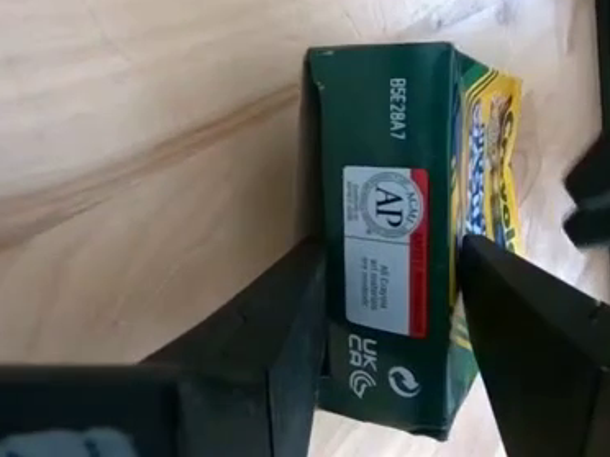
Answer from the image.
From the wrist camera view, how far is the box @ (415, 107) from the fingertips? 1.3 inches
